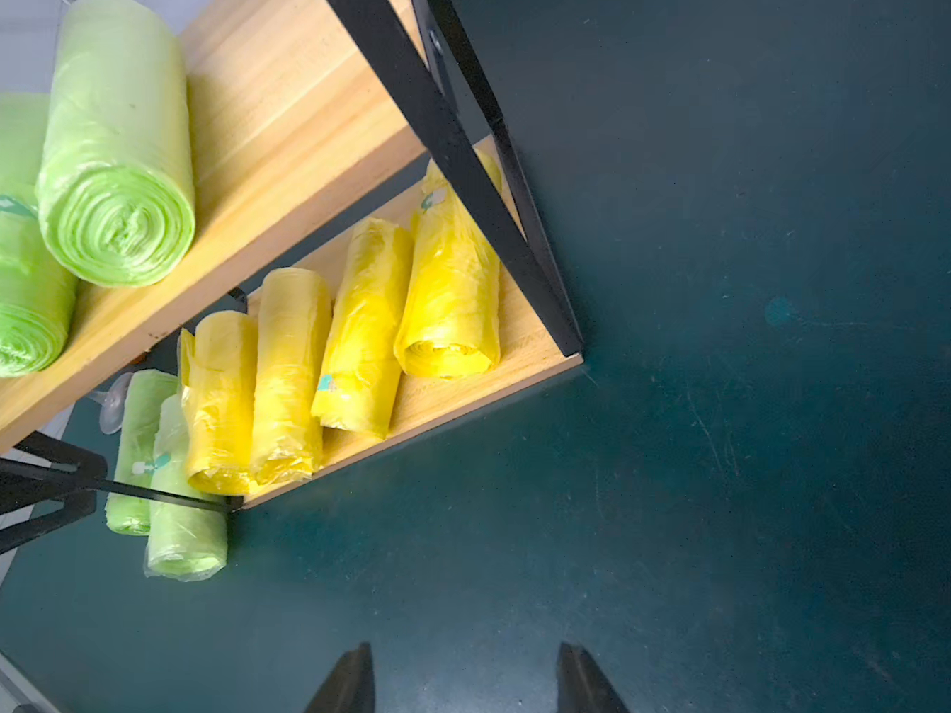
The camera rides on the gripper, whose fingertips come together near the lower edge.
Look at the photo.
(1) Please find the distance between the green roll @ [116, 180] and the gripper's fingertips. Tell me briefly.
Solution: approx 180 millimeters
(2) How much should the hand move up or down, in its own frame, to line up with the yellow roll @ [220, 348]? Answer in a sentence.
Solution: Shift 33 millimeters down.
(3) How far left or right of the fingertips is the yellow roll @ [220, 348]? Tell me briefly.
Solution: Roughly 173 millimeters left.
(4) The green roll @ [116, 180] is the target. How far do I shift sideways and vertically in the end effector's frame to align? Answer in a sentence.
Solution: Move the gripper 114 millimeters left and 81 millimeters up.
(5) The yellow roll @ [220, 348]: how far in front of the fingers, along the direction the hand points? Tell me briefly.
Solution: 277 millimeters forward.
